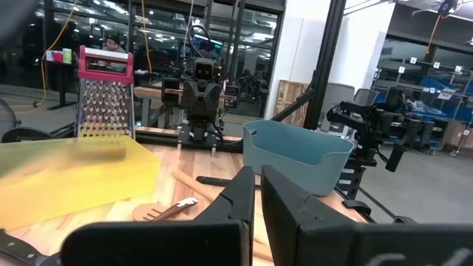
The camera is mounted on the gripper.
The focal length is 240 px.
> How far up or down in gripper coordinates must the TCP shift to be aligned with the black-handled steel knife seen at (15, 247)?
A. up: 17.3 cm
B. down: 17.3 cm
B
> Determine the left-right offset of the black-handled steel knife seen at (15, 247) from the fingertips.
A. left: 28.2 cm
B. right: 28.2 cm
A
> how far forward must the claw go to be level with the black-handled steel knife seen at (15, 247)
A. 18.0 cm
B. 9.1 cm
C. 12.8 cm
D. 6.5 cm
C
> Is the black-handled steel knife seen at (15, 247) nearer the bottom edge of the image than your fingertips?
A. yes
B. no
A
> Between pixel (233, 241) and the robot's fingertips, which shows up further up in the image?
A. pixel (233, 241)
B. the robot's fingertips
B
